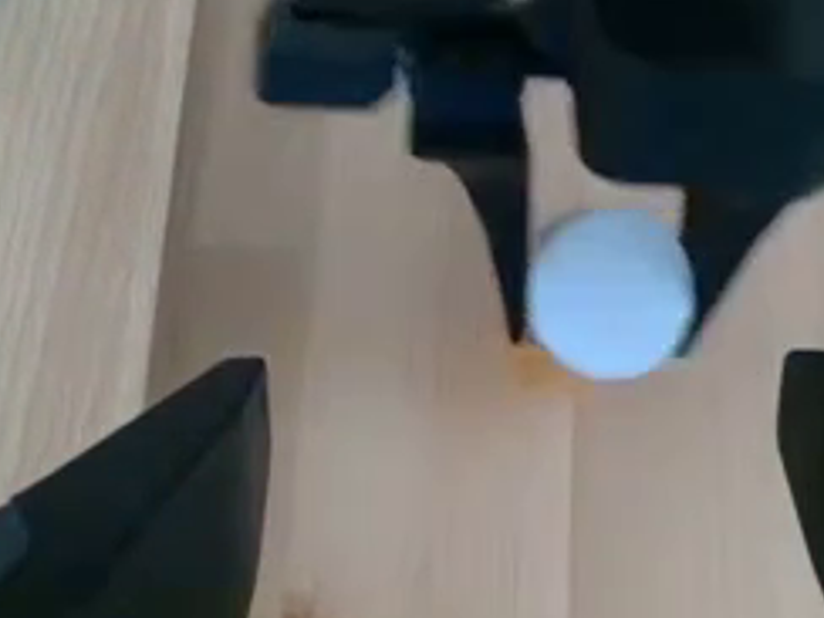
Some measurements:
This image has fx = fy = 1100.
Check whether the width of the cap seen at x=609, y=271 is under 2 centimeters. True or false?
False.
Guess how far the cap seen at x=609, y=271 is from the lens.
It's roughly 28.7 centimeters from the lens.
